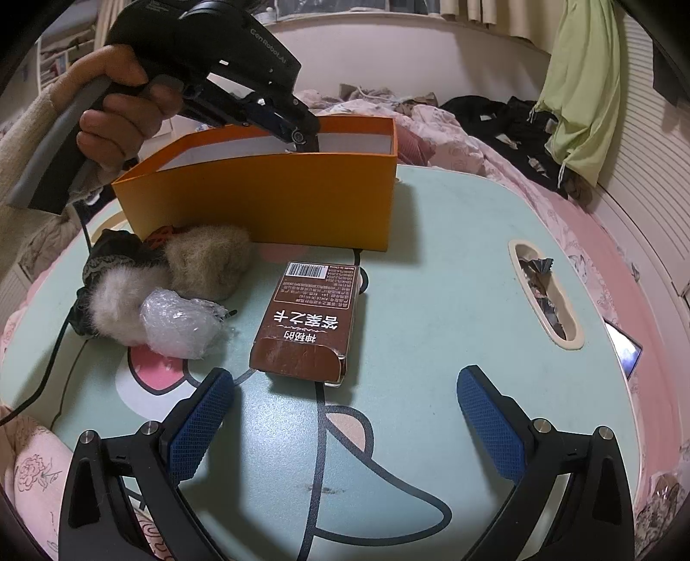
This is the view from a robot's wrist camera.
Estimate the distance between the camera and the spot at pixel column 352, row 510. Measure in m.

Estimated at 0.090 metres.

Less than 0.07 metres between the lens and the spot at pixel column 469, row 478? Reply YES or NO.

NO.

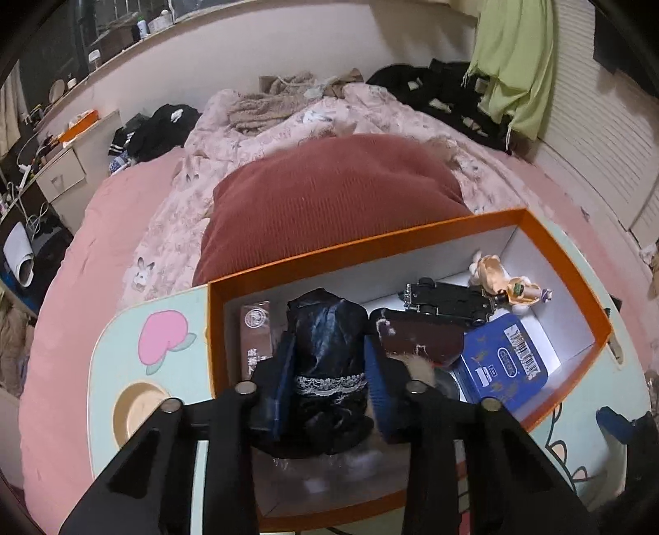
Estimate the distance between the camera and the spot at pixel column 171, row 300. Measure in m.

Estimated at 0.205 metres.

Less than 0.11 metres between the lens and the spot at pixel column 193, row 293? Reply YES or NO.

NO.

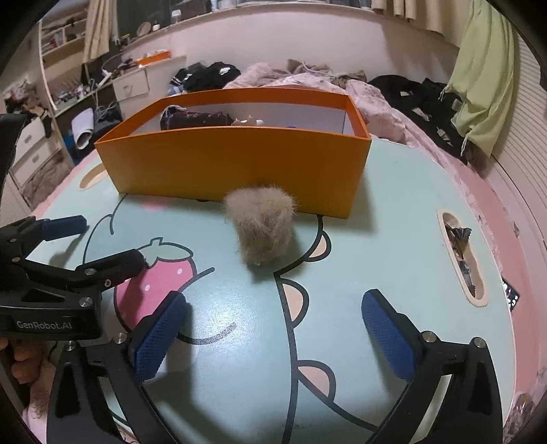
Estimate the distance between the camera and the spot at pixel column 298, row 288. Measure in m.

Estimated at 0.130 metres.

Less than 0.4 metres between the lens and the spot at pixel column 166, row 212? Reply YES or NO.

YES.

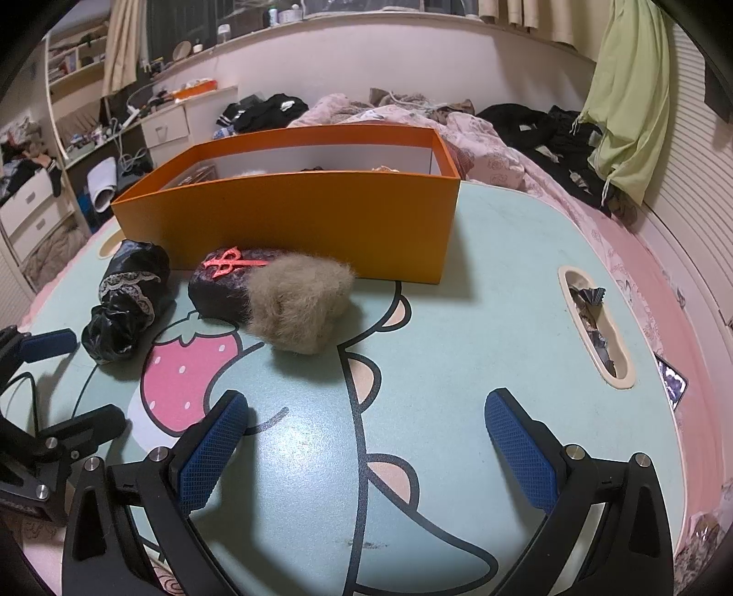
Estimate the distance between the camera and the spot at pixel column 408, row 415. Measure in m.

Estimated at 0.135 metres.

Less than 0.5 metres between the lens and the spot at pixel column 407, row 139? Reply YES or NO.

YES.

